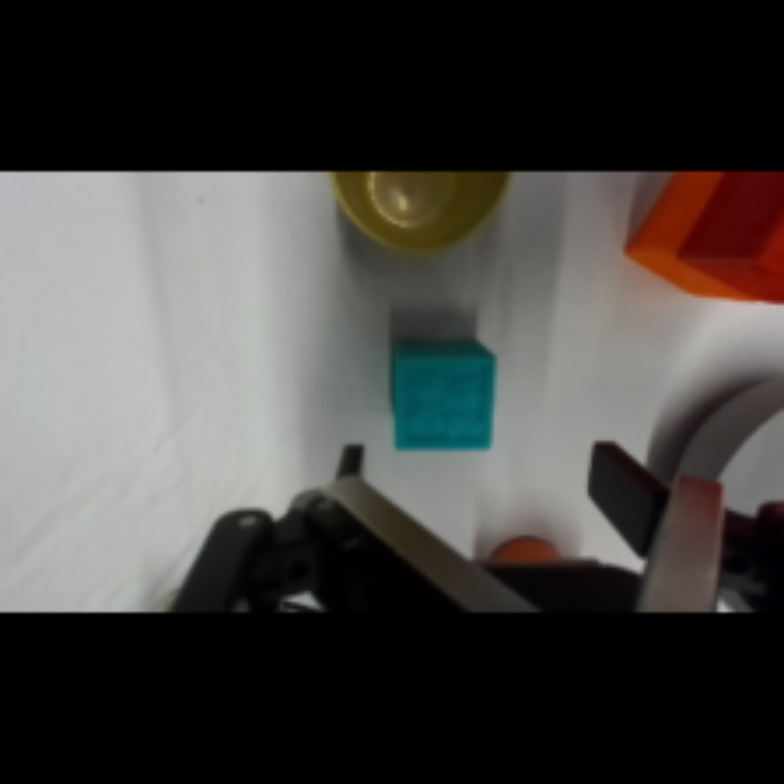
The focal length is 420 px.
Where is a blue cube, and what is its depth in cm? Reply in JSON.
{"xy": [446, 393], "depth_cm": 23.4}
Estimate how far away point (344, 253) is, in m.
0.261
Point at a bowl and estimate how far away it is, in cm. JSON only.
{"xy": [400, 211], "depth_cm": 25.2}
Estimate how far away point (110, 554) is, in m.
0.314
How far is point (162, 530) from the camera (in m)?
0.310
